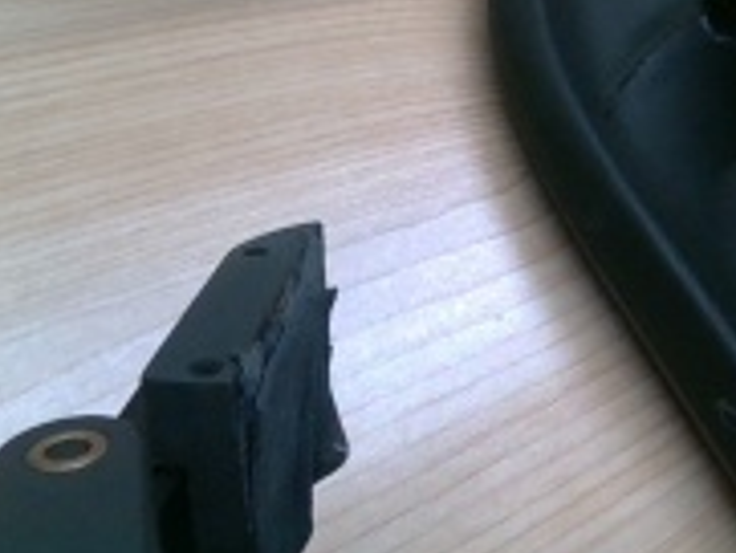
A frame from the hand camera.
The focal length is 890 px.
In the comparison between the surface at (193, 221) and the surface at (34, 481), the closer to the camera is the surface at (34, 481).
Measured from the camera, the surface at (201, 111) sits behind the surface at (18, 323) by 2.7 centimeters.
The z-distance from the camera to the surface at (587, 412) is 18.7 centimeters.
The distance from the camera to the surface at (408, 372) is 18.1 centimeters.
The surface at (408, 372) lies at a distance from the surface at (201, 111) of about 7.2 centimeters.
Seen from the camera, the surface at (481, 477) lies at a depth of 17.5 centimeters.
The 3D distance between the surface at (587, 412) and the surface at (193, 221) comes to 9.2 centimeters.
